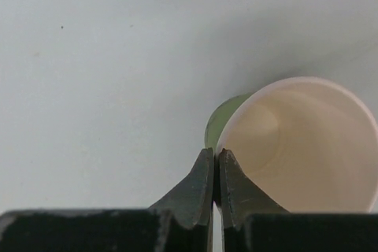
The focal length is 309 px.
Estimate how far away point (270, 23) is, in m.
0.262
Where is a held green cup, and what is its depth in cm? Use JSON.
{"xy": [303, 137], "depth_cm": 20.9}
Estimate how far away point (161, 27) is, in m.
0.252
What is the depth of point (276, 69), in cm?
26.7
